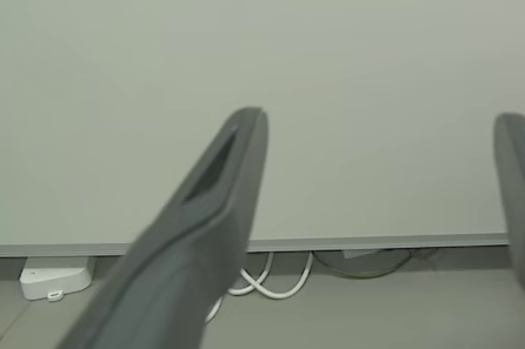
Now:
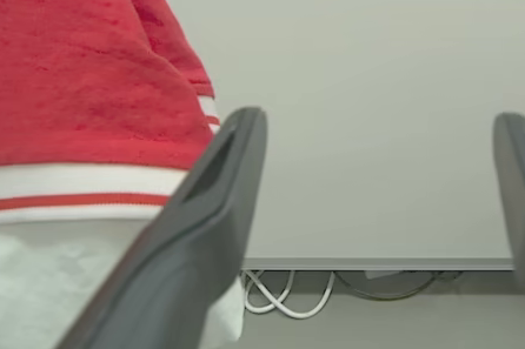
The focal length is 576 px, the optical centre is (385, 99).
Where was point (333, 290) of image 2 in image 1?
[312, 270]
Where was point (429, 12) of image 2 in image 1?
out of view
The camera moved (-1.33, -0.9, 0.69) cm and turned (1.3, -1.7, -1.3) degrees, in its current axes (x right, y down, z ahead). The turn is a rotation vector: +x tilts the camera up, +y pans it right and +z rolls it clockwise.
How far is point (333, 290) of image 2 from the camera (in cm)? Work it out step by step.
In image 1: (312, 270)
Lens distortion: small
With the camera's turn undone = (312, 270) rotated by (-1.3, 1.7, 1.3) degrees = (325, 282)
Disparity in x = 325 - 333 = -8 px, too small to triangulate
Depth by eye ~ 85.3 cm
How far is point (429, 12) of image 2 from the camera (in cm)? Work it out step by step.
In image 1: out of view, so can't triangulate
Depth by eye ~ 65.9 cm
